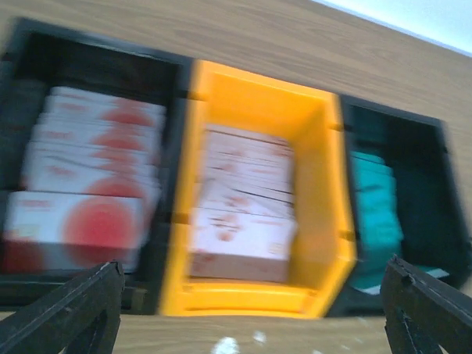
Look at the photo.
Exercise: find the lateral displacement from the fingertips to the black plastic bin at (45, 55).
Left by 145 millimetres

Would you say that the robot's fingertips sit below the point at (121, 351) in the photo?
No

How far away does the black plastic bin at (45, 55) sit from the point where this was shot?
216 millimetres

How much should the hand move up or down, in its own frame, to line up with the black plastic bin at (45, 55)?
Up by 53 millimetres

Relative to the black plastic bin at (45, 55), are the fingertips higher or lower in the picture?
Lower

